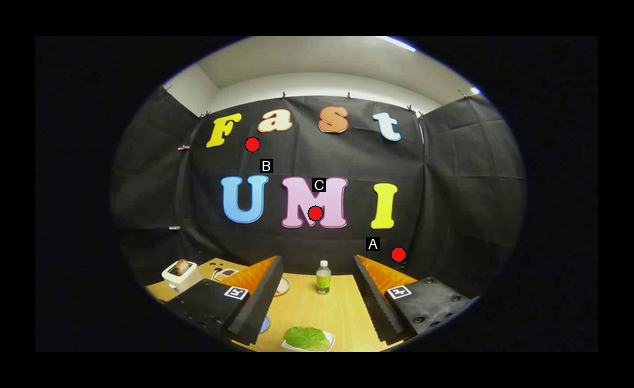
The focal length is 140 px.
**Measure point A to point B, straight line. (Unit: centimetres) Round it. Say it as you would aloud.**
One hundred twenty-three centimetres.

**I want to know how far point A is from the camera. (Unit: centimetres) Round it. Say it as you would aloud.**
Seventy-eight centimetres.

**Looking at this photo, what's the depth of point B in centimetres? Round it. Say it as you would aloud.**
Seventy-seven centimetres.

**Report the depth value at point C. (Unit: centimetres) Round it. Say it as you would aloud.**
Seventy-six centimetres.

